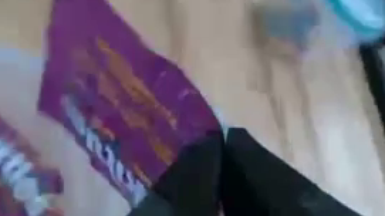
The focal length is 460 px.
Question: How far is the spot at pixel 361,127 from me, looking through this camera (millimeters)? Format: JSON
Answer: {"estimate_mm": 471}

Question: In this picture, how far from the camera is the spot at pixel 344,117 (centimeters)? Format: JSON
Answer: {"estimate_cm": 45.8}

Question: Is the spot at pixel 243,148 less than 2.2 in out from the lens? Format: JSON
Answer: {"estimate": false}

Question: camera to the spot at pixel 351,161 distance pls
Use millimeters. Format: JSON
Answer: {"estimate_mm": 436}

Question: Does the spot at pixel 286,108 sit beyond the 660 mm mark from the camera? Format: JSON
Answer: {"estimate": false}

